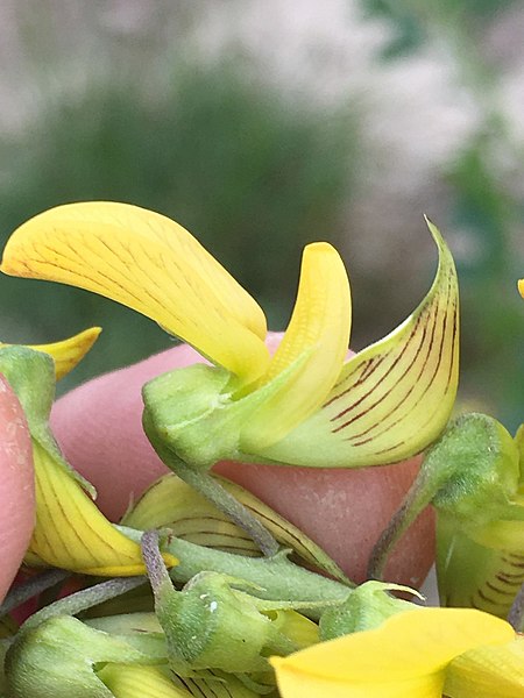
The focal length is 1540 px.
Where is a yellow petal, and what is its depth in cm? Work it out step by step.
Location: (389, 389)
Edges: (321, 465), (457, 282)
Apparent size = √((457 − 321)² + (465 − 282)²) = 228 px
Actual size ≈ 1.4 cm
Distance from the camera = focal length × actual size ÷ apparent size = 1540 × 1.4 ÷ 228 = 9.5 cm
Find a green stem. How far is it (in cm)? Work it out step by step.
Location: (254, 572)
Edges: (119, 528), (347, 596)
Apparent size = √((347 − 119)² + (596 − 528)²) = 238 px
Actual size ≈ 1.5 cm
Distance from the camera = focal length × actual size ÷ apparent size = 1540 × 1.5 ÷ 238 = 9.7 cm
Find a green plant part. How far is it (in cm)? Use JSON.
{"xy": [217, 620], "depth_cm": 8.5}
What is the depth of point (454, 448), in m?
0.10
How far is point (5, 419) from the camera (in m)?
0.09
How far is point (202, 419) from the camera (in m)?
0.09
